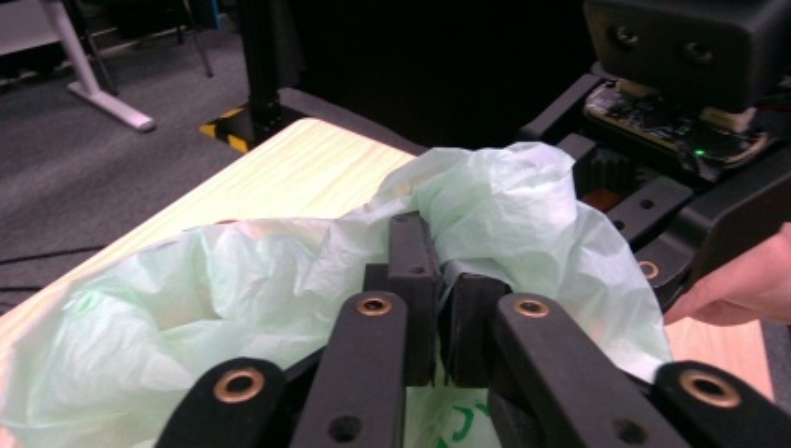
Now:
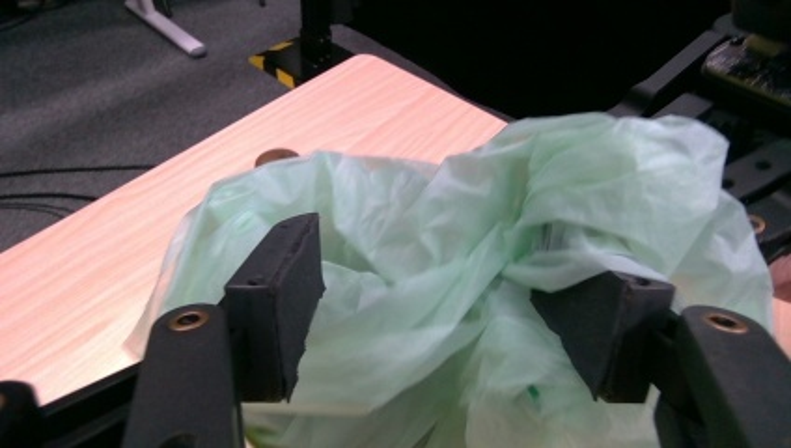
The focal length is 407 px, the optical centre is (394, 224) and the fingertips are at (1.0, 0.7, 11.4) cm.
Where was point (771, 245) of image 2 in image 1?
[668, 287]
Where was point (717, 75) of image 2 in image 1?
[597, 116]
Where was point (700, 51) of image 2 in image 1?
[579, 94]
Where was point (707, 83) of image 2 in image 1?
[591, 123]
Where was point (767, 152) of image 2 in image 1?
[650, 189]
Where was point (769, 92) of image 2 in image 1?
[641, 131]
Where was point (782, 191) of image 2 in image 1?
[669, 232]
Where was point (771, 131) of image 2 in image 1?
[651, 168]
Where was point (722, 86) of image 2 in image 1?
[604, 127]
